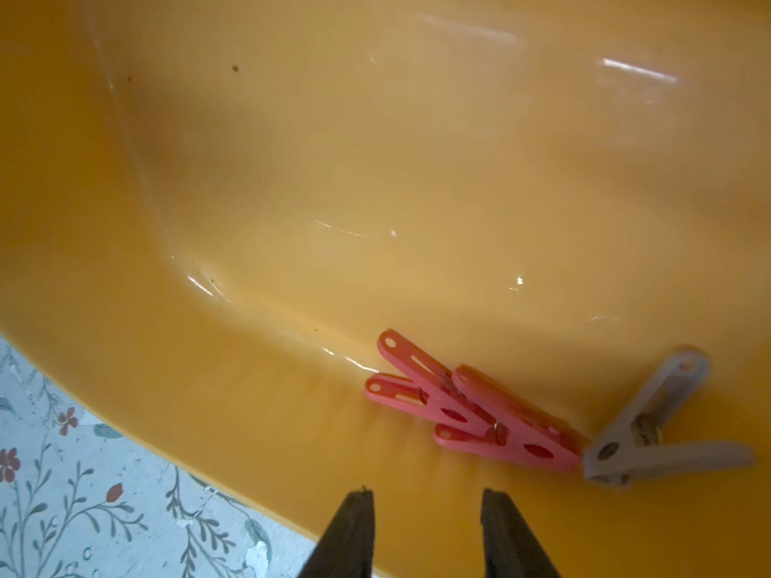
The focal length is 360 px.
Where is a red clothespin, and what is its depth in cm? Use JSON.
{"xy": [485, 422], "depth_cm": 14.1}
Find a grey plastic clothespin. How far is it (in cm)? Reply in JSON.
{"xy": [629, 453], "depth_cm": 11.7}
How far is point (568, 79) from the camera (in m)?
0.094
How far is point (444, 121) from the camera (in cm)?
10.8
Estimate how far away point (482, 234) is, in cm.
11.9
